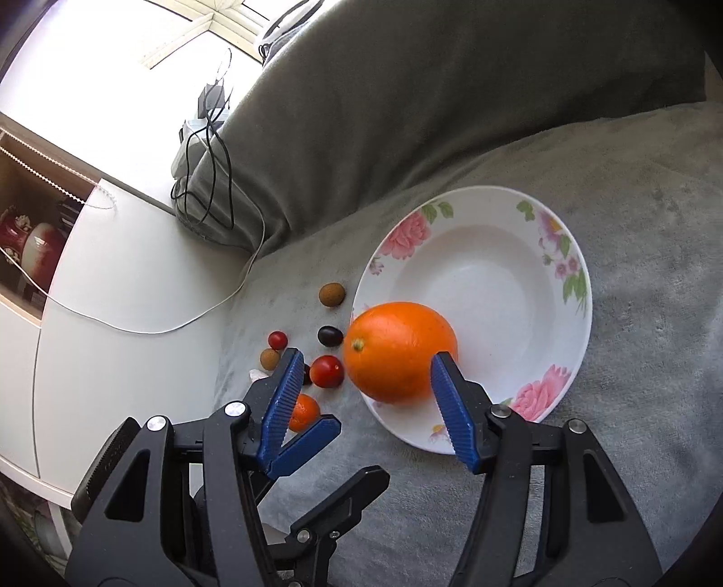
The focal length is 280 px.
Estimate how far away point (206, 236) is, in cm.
48.2
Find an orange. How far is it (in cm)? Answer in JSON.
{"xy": [398, 352], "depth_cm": 13.9}
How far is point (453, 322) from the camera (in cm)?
19.5
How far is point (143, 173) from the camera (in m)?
0.400
